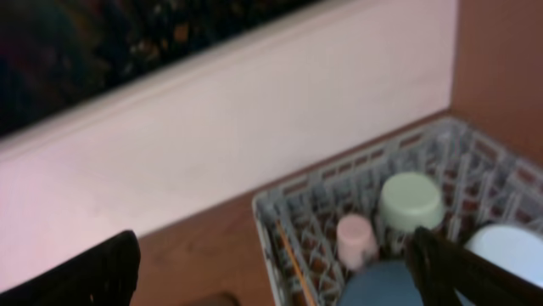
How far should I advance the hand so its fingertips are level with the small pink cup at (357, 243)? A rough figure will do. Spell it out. twenty-eight centimetres
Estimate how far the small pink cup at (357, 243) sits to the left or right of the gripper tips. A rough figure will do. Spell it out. fifteen centimetres to the right
